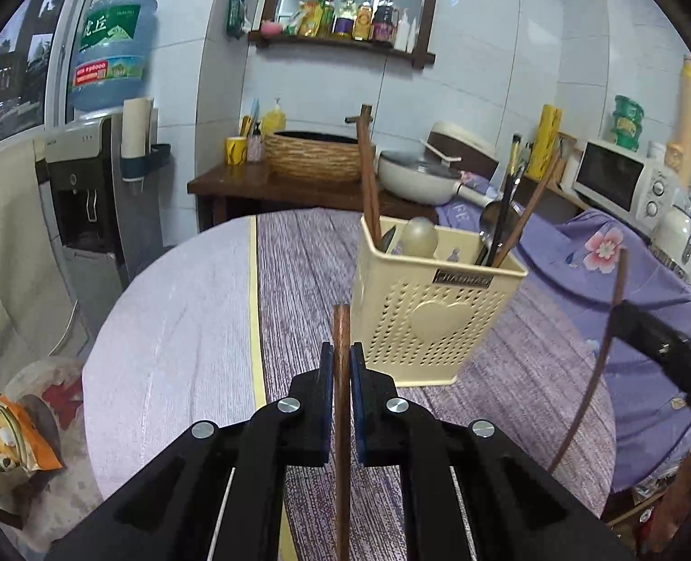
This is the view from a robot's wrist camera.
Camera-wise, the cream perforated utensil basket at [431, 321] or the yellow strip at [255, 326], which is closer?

cream perforated utensil basket

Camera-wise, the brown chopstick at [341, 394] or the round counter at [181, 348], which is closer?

brown chopstick

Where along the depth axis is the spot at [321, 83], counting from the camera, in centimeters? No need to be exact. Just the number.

95

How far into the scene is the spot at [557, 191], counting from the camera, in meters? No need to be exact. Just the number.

0.81

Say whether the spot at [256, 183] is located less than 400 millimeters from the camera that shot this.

No

